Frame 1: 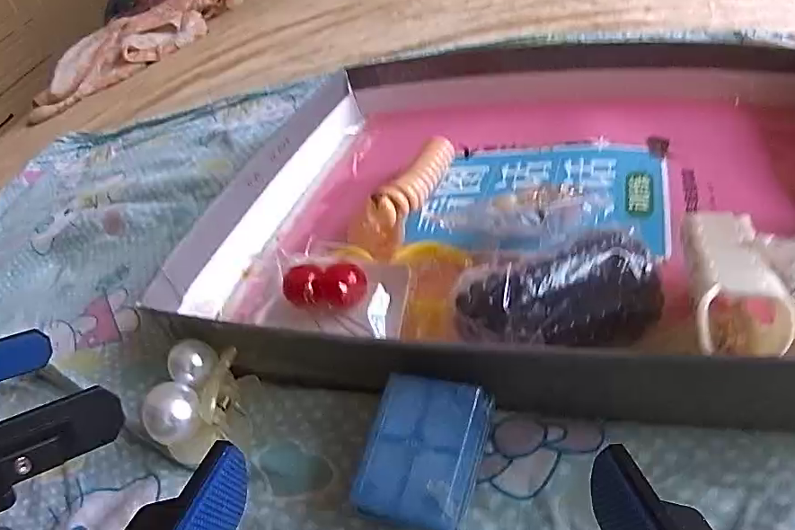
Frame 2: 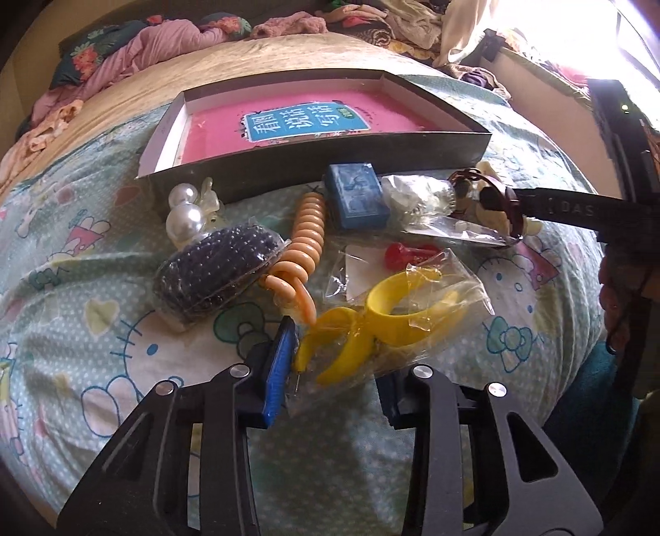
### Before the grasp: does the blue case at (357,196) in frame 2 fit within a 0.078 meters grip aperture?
yep

